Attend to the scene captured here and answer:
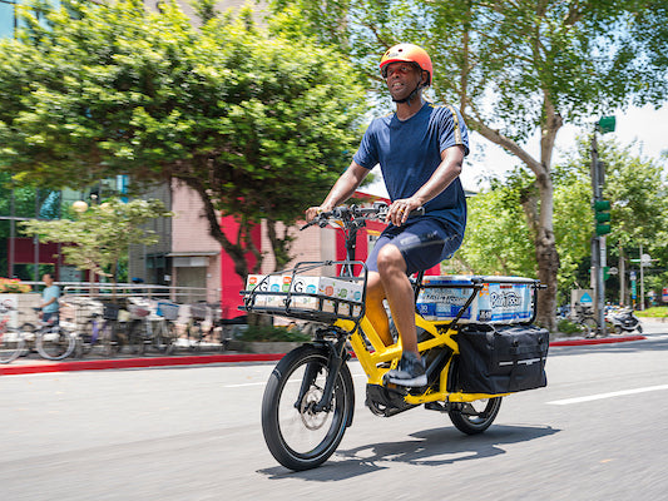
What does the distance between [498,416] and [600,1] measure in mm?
15979

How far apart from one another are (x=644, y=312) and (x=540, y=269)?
87.3 ft

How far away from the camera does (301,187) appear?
14.1 meters

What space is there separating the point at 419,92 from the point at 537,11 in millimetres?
16975

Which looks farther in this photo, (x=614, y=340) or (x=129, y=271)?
(x=129, y=271)

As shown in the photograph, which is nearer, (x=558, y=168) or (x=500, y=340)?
(x=500, y=340)

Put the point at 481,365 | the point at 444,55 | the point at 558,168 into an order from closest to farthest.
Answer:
the point at 481,365, the point at 444,55, the point at 558,168

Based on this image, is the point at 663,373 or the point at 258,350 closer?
the point at 663,373

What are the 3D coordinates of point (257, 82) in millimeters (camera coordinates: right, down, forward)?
(-1412, -3112, 13577)

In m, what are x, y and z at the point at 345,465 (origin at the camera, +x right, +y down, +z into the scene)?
(0.06, 1.22, 4.18)

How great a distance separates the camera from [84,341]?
13.9 m

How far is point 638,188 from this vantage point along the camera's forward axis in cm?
3685

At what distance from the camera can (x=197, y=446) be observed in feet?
16.0

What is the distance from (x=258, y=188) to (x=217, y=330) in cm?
327

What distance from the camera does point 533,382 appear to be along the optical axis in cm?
502

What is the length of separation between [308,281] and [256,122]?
9655 mm

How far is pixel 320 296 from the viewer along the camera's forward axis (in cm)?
385

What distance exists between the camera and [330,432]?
13.8 feet

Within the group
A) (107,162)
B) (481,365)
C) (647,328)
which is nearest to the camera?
(481,365)

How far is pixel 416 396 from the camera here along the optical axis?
4.35 meters

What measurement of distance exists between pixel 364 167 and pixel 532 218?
66.5 ft

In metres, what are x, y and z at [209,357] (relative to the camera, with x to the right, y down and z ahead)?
(-2.30, 1.99, 13.64)

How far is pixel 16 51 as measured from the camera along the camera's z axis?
1285cm
